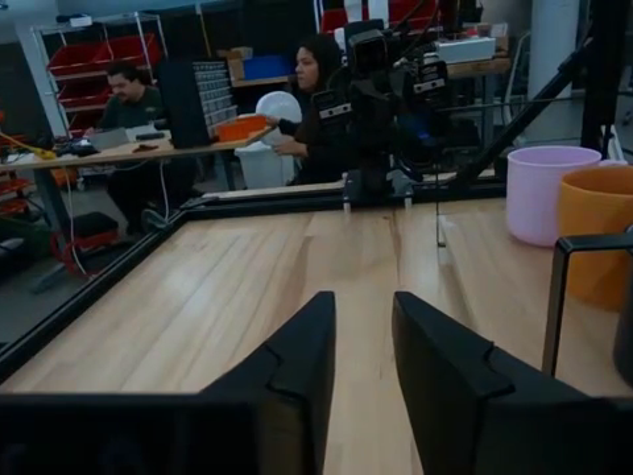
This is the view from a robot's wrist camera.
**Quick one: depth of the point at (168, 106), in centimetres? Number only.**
206.4

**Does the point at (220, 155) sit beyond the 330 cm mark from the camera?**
no

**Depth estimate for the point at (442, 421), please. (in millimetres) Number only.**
74

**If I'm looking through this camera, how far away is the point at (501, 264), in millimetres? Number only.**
425

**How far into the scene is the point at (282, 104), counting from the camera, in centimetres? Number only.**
288.2

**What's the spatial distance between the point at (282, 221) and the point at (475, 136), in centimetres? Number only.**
221.1

